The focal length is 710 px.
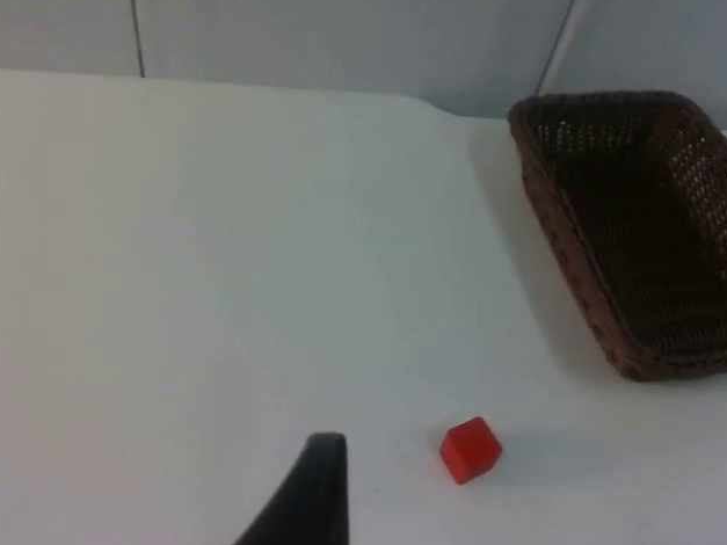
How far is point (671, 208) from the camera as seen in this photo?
66.3 cm

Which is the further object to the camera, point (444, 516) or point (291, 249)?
point (291, 249)

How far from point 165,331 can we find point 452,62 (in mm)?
390

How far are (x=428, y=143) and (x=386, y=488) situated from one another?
0.353 m

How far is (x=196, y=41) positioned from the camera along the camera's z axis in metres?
0.666

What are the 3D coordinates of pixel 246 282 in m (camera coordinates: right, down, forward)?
(-0.092, 0.008, 0.559)

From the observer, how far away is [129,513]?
43.9 centimetres

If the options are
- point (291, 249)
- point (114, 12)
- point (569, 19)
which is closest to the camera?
point (291, 249)

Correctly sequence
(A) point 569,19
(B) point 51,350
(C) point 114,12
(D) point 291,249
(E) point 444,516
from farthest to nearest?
(A) point 569,19
(C) point 114,12
(D) point 291,249
(B) point 51,350
(E) point 444,516

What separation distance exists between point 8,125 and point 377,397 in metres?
0.406

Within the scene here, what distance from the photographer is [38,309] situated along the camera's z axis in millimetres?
520

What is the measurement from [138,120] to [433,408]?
378mm

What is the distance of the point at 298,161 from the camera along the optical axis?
2.140 ft

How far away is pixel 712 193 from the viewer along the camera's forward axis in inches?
25.11

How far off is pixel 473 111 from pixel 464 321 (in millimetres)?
289

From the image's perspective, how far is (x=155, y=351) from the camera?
51.0 centimetres

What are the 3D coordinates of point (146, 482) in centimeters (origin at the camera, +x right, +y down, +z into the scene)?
(-13.7, 13.3, 45.2)

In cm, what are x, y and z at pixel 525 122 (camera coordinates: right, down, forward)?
(14.3, -13.2, 63.2)

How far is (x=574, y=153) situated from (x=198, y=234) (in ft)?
1.185

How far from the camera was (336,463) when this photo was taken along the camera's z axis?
0.134 metres

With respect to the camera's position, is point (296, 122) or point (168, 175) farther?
point (296, 122)

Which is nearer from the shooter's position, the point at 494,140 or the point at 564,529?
the point at 564,529

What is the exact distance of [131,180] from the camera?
2.002ft
